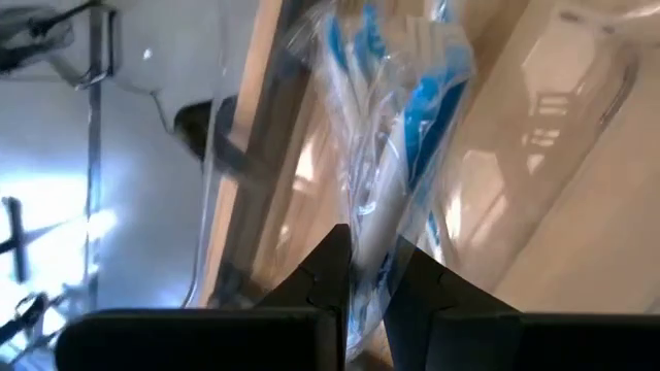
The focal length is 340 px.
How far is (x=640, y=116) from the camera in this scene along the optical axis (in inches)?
5.97

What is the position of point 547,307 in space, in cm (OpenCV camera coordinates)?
(12.8, 7.1, 19.7)

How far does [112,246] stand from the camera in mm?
1890

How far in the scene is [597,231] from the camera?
174 millimetres

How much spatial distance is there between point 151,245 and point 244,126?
5.937 ft

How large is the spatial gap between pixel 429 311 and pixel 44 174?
251.4 centimetres

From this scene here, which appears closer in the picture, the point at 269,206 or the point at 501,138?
the point at 501,138

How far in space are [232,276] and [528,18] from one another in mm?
263

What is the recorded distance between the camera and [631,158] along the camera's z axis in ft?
0.519

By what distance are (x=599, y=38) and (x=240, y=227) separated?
238 mm

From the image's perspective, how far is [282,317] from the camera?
0.035m

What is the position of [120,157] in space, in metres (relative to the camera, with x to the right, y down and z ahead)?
(-1.032, -0.153, 1.610)

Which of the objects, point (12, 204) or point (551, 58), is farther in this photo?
point (12, 204)

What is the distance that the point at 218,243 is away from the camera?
258mm

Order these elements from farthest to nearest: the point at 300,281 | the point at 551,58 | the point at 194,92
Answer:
the point at 194,92 > the point at 551,58 > the point at 300,281

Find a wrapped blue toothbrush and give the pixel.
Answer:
(384,196)

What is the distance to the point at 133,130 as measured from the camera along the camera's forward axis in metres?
1.514

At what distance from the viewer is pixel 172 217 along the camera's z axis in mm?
1596
